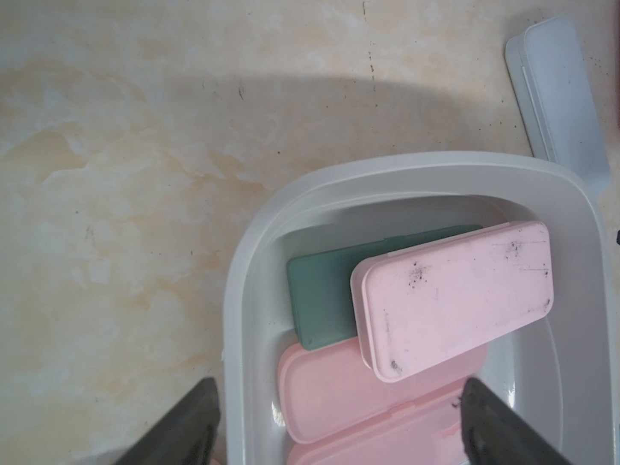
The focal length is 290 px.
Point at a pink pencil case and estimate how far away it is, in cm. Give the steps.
Location: (445, 294)
Edge pixels: (440, 240), (469, 349)
Apparent size = √((469 − 440)² + (349 − 240)²) = 113 px
Real size ≈ 8.9 cm
Depth = focal length × real size ÷ apparent size = 290 × 8.9 ÷ 113 = 22.8 cm
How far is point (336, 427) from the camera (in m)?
0.24
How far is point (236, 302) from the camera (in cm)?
14.9
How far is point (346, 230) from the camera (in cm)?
25.9
